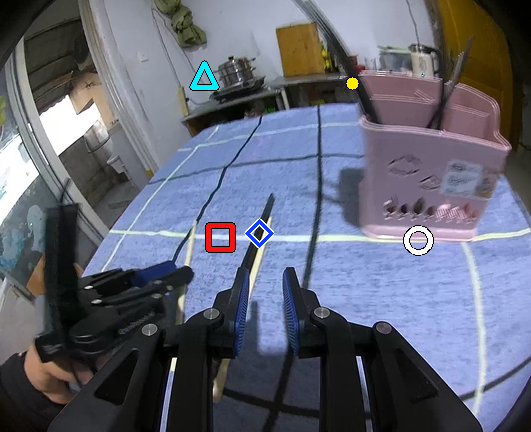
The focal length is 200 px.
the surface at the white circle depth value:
15.4 cm.
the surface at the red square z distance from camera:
23.7 cm.
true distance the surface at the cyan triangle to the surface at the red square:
175.7 cm.
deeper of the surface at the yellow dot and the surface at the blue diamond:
The surface at the blue diamond.
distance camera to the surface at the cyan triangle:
135.1 cm.
